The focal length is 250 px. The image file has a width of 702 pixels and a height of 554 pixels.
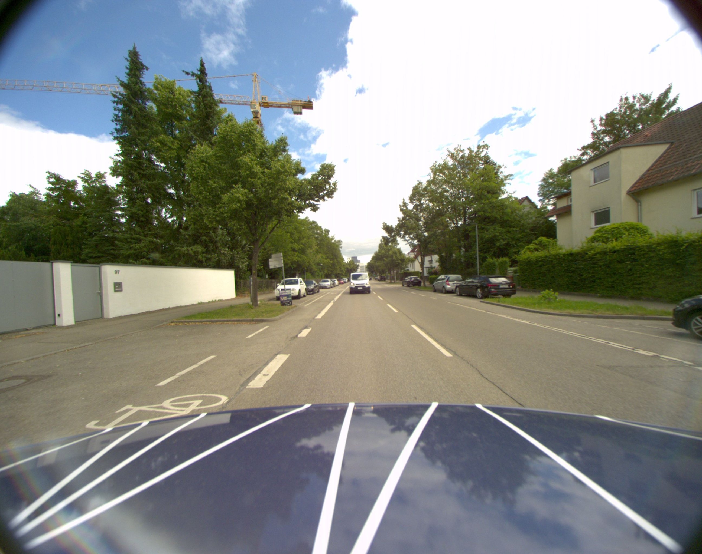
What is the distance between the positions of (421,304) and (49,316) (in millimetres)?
14796

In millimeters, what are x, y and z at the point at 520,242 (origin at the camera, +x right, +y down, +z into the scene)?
(15331, -3405, 22479)

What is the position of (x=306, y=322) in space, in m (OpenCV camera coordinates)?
(-1.75, 1.63, 9.48)

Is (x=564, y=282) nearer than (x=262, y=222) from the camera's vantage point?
No

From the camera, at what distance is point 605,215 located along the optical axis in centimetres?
1560

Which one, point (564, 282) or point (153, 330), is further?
point (564, 282)

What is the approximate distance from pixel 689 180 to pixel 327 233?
5588 centimetres

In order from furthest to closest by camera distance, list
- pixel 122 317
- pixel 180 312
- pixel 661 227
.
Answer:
pixel 661 227, pixel 180 312, pixel 122 317

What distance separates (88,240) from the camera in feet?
63.0

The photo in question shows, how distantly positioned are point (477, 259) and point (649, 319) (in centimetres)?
2097

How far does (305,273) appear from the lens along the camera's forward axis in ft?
142

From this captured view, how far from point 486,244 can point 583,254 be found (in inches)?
508

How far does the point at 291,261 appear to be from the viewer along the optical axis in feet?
99.4

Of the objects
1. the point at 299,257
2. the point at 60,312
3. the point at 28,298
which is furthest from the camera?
the point at 299,257

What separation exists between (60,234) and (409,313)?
25302 millimetres

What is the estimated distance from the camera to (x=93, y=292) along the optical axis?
9559mm

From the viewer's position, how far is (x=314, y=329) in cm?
801

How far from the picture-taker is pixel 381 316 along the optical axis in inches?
396

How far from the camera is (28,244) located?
19.2 metres

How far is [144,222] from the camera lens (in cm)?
1646

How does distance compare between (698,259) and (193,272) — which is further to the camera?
(193,272)

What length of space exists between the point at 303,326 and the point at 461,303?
361 inches

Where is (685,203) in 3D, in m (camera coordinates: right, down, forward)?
(16.90, -3.86, 12.50)
